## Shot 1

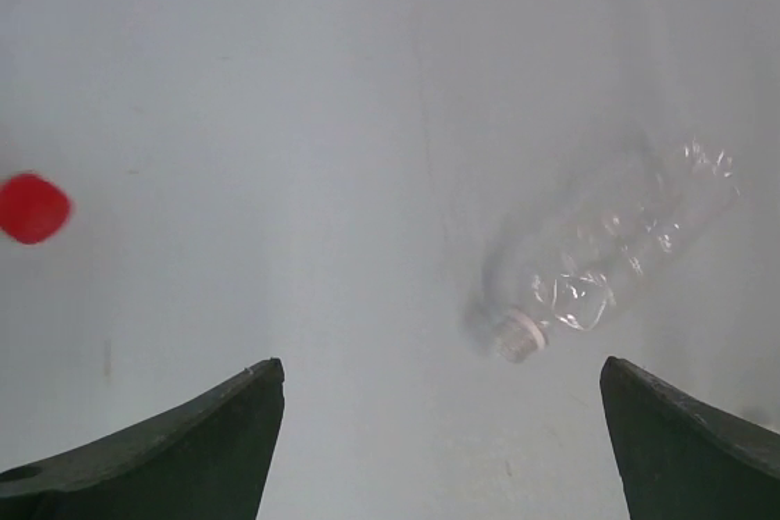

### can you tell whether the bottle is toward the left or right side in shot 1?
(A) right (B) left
A

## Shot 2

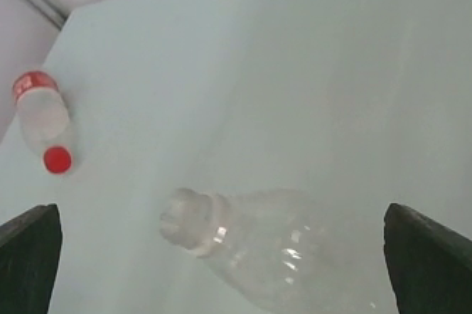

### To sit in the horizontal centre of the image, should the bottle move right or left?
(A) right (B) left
A

